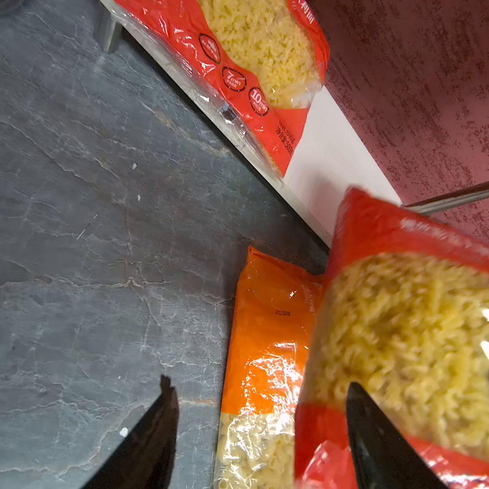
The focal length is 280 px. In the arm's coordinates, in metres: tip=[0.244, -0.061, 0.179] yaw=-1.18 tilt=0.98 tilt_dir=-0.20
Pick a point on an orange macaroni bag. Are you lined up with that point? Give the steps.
Orange macaroni bag: pixel (278, 291)
Going straight down, the gripper lands at: (120, 364)
Offset right in the image: about 0.136 m
Offset up in the image: about 0.061 m
Image right, in the arm's axes = (cos(yaw), sin(yaw)) = (cos(-1.18), sin(-1.18)) = (0.381, -0.925)
Image up, in the arm's axes = (-sin(yaw), cos(yaw)) = (0.925, 0.381)
Move = offset right * image right + offset up * image up = 0.136 * (0.381, -0.925) + 0.061 * (0.925, 0.381) = (0.108, -0.103) m
New position = tip + move = (0.244, -0.061) + (0.108, -0.103) = (0.352, -0.164) m
Length of the move = sqrt(0.108^2 + (-0.103)^2) = 0.149 m
Lined up (within 0.02 m)? 0.149 >= 0.02, so no
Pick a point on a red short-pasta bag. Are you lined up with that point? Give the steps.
Red short-pasta bag: pixel (435, 309)
Going straight down, the gripper lands at: (120, 364)
Offset right in the image: about 0.115 m
Offset up in the image: about 0.033 m
Image right, in the arm's axes = (cos(yaw), sin(yaw)) = (cos(-1.18), sin(-1.18)) = (0.381, -0.925)
Image up, in the arm's axes = (-sin(yaw), cos(yaw)) = (0.925, 0.381)
Move = offset right * image right + offset up * image up = 0.115 * (0.381, -0.925) + 0.033 * (0.925, 0.381) = (0.074, -0.094) m
New position = tip + move = (0.244, -0.061) + (0.074, -0.094) = (0.318, -0.155) m
Length of the move = sqrt(0.074^2 + (-0.094)^2) = 0.120 m
Lined up (within 0.02 m)? 0.120 >= 0.02, so no
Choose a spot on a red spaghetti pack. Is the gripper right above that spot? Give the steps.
Red spaghetti pack: pixel (250, 46)
Going straight down, the gripper lands at: (120, 364)
Offset right in the image: about 0.048 m
Offset up in the image: about 0.250 m
Image right, in the arm's axes = (cos(yaw), sin(yaw)) = (cos(-1.18), sin(-1.18)) = (0.381, -0.925)
Image up, in the arm's axes = (-sin(yaw), cos(yaw)) = (0.925, 0.381)
Move = offset right * image right + offset up * image up = 0.048 * (0.381, -0.925) + 0.250 * (0.925, 0.381) = (0.250, 0.051) m
New position = tip + move = (0.244, -0.061) + (0.250, 0.051) = (0.494, -0.010) m
Length of the move = sqrt(0.250^2 + 0.051^2) = 0.255 m
Lined up (within 0.02 m)? 0.255 >= 0.02, so no
